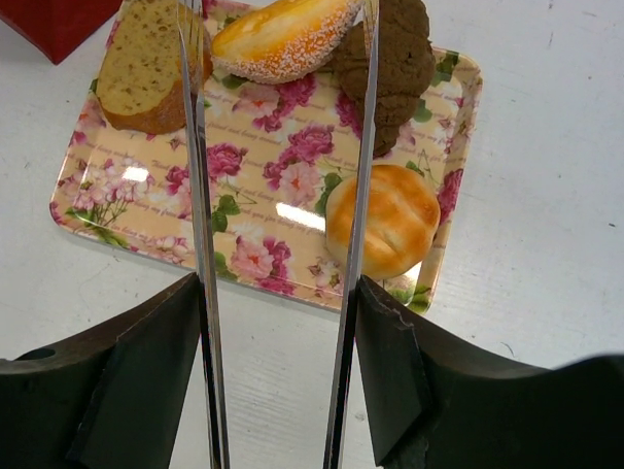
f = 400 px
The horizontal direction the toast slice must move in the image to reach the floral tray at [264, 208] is right.
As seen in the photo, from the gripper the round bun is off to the right.
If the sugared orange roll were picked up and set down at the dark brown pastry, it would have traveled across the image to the right.
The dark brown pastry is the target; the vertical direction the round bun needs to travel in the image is up.
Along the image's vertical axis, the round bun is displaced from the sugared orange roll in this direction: down.
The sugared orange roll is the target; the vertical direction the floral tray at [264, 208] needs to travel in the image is up.
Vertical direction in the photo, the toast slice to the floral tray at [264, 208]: down.
